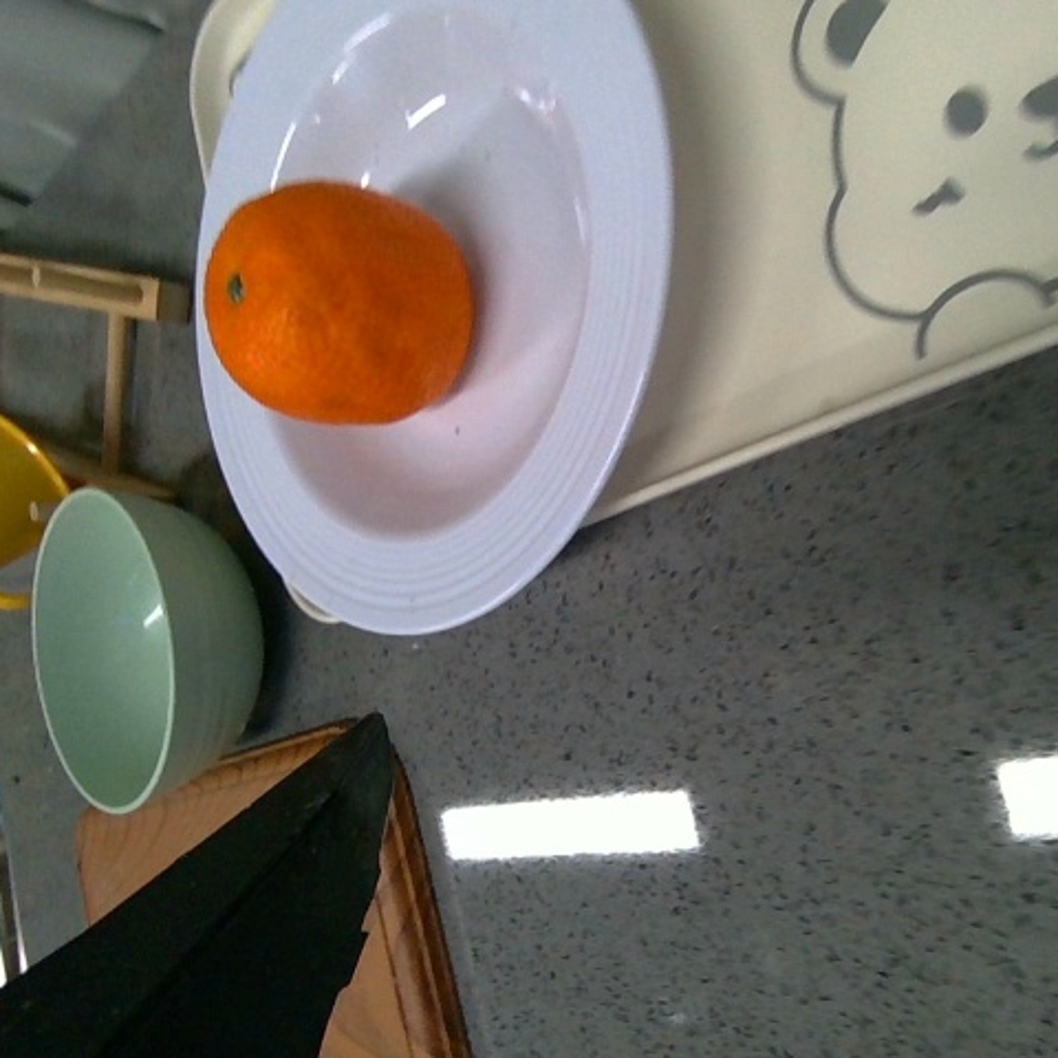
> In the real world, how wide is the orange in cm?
7.7
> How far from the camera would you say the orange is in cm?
24.1
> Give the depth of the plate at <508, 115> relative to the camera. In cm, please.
27.8
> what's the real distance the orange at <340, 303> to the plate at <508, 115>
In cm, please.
8.9
